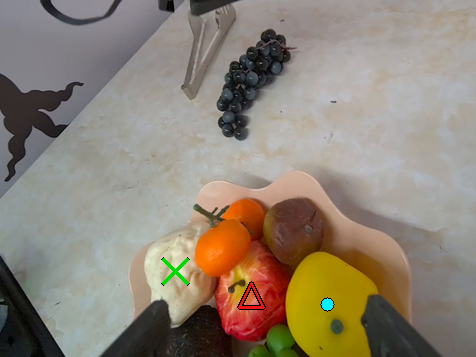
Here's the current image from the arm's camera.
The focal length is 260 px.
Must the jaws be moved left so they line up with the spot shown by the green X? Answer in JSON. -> {"value": true}
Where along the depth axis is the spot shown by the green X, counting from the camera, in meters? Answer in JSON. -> {"value_m": 0.198}
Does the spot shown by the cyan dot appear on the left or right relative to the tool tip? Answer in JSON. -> {"value": "right"}
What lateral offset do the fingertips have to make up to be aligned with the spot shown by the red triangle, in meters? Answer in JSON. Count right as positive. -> {"right_m": -0.009}
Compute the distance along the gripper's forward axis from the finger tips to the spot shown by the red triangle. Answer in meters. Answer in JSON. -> {"value_m": 0.070}
